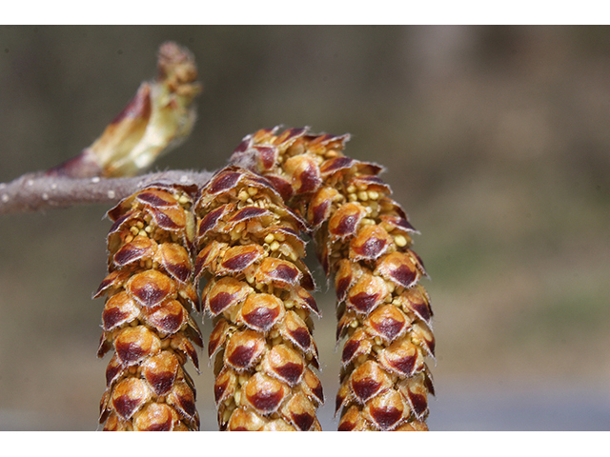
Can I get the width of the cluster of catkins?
22mm.
